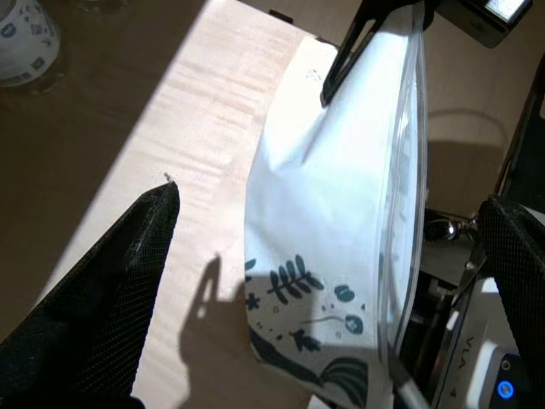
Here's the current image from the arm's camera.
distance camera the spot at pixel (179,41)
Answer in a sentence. I'd say 350 millimetres.
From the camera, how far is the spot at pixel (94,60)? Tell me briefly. 341 millimetres from the camera.
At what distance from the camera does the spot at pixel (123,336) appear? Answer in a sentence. That's 86 millimetres.
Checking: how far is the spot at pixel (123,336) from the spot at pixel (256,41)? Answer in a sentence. The distance is about 315 millimetres.
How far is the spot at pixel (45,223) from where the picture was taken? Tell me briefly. Around 310 millimetres.
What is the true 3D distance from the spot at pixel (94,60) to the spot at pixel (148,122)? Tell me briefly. Straight line: 67 millimetres.
